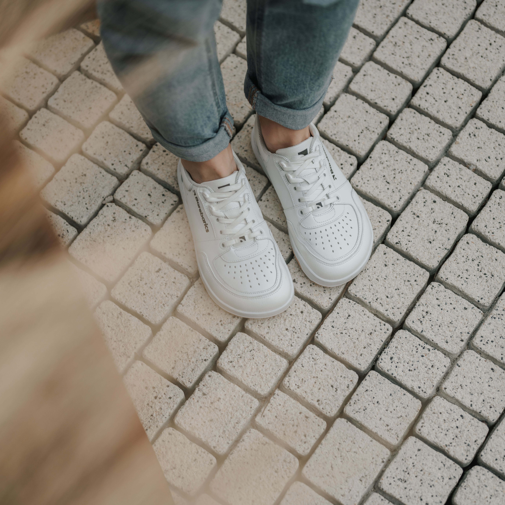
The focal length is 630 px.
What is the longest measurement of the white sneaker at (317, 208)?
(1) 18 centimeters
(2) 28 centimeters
2
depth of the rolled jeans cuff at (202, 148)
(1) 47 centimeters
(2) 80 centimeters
2
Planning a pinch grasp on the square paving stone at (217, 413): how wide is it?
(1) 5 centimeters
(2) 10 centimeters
2
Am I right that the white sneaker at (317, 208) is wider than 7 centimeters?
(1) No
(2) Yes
2
